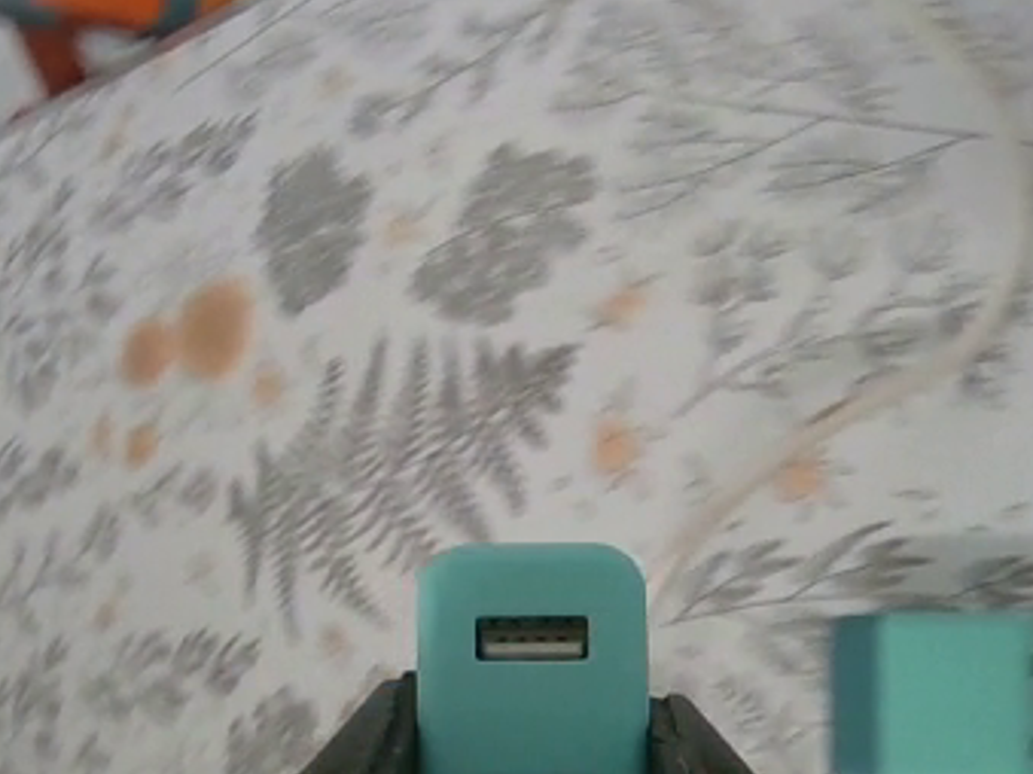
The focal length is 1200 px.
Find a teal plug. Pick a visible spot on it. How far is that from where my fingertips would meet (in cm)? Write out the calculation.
Where the fingertips would meet: pixel (540, 716), depth ≈ 14.9 cm
Teal plug: pixel (531, 629), depth ≈ 13.0 cm
Forward = object depth − fingertip depth = 13.0 − 14.9 = -1.9 cm
Right of the fingertips ≈ -0.1 cm
Down from the fingertips ≈ -1.2 cm
Straight-line distance = √(forward² + right² + down²) = √((-1.9)² + (-0.1)² + (-1.2)²) = 2.2 cm
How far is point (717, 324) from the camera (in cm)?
33.6
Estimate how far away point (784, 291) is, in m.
0.33
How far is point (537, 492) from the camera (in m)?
0.37
